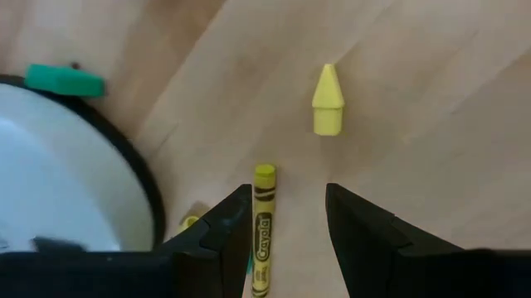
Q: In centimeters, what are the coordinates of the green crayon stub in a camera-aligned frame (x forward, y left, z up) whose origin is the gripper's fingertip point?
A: (-1.5, 8.2, 4.4)
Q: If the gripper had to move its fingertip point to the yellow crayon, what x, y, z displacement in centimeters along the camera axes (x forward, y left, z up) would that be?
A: (0.9, 1.2, -1.8)
